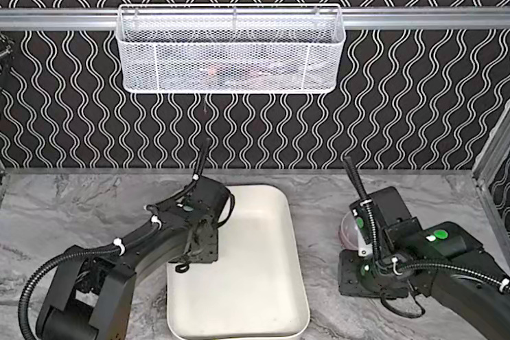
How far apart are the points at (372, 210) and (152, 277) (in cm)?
52.2
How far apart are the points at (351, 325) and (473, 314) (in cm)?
45.2
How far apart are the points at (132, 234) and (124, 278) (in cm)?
11.3
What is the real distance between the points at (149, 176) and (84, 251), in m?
0.625
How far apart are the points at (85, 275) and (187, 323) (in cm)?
38.6
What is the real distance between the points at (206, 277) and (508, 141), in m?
0.747
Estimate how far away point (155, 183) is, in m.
1.211
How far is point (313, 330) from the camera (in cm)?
96.9
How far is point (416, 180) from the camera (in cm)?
121.5
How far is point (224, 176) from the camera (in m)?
1.227
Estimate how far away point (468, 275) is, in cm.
54.2
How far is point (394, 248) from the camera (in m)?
0.608
